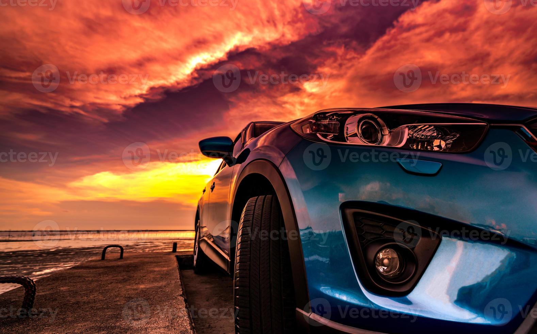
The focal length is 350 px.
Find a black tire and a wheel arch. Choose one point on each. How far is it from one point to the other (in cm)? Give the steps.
Black tire: pixel (262, 271), depth ≈ 143.0 cm
Wheel arch: pixel (277, 187), depth ≈ 143.6 cm
Gap in the image plane ≈ 34.8 cm
Depth gap = 143.6 - 143.0 = 0.6 cm
Straight-line distance = sqrt(gap in the image plane^2 + depth gap^2) = sqrt(34.8^2 + 0.6^2) = 34.8 cm
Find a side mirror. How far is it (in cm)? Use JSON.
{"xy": [217, 147], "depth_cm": 240.5}
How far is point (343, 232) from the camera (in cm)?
116.3
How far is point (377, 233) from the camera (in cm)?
116.5
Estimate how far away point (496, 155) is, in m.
1.117
